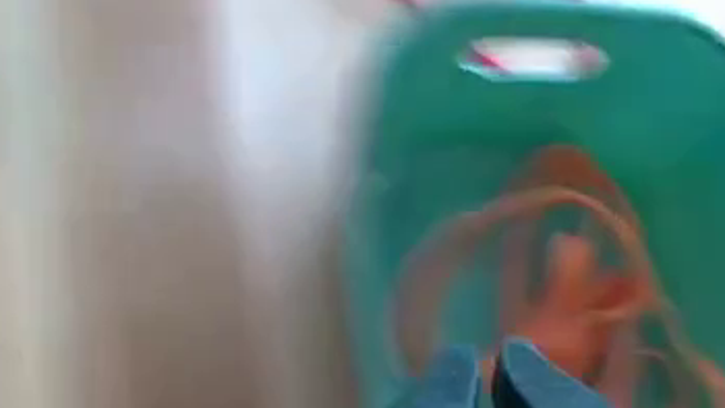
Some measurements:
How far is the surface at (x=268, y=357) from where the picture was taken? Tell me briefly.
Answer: I'd say 163 millimeters.
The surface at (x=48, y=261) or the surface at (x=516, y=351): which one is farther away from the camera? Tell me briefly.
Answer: The surface at (x=48, y=261) is further away.
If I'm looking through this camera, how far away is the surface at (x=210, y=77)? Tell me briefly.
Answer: Depth: 183 millimeters.
